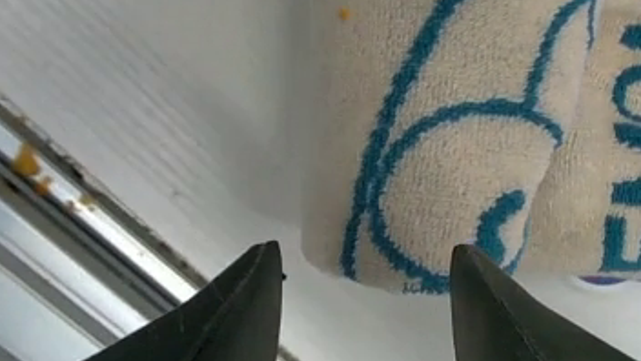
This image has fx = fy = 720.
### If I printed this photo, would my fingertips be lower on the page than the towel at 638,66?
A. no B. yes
B. yes

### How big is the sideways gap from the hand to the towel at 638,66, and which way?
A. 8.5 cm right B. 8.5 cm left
A. 8.5 cm right

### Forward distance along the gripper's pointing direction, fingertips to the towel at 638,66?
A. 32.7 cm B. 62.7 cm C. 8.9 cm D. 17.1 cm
C. 8.9 cm

